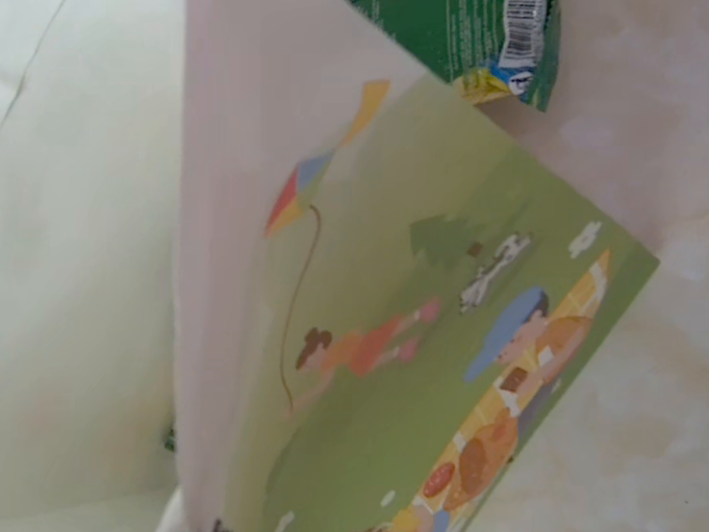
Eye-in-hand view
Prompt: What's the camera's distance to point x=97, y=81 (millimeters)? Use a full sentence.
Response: The depth of point x=97, y=81 is 188 mm.

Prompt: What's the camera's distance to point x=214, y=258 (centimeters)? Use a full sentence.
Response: Seen from the camera, point x=214, y=258 lies at a depth of 8.3 cm.

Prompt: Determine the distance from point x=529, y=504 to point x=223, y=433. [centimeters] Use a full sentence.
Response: The actual distance between point x=529, y=504 and point x=223, y=433 is close to 25.4 cm.

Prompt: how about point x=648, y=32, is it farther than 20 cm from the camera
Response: Yes.

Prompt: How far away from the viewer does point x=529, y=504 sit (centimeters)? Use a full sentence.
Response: The distance from the camera to point x=529, y=504 is 31.6 cm.

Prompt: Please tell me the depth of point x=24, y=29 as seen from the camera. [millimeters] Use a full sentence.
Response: Looking through the camera, point x=24, y=29 is about 161 mm away.

